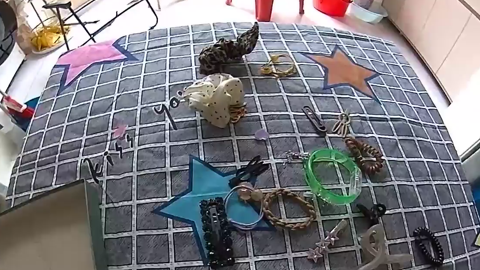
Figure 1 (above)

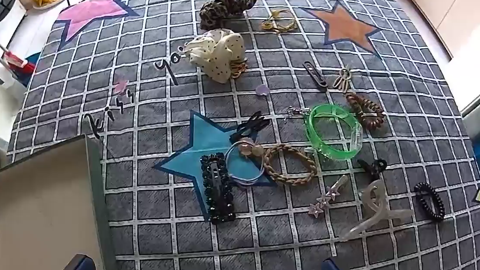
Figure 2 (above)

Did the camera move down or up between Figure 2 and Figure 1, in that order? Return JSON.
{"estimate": "up"}

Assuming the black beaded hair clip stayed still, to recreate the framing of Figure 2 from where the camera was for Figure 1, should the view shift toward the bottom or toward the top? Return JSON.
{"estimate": "toward the bottom"}

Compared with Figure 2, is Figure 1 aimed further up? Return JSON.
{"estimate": "yes"}

